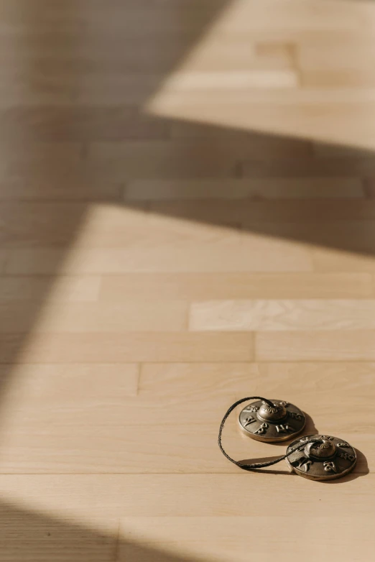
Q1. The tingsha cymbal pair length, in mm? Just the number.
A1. 128

